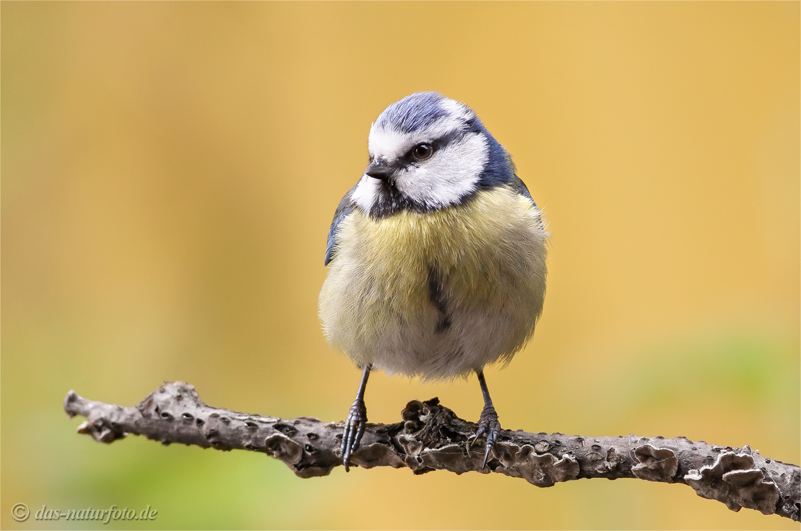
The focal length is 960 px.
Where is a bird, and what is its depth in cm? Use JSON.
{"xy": [434, 258], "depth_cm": 21.2}
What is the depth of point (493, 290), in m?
0.21
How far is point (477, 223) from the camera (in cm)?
21.5
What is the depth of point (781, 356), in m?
0.22
